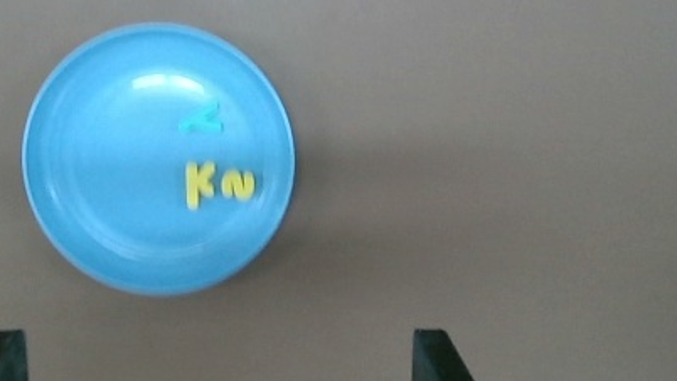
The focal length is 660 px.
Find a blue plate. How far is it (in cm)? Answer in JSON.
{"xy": [159, 149], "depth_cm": 49.2}
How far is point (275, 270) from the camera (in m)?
0.506
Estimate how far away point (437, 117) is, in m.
0.500
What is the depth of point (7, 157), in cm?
49.6
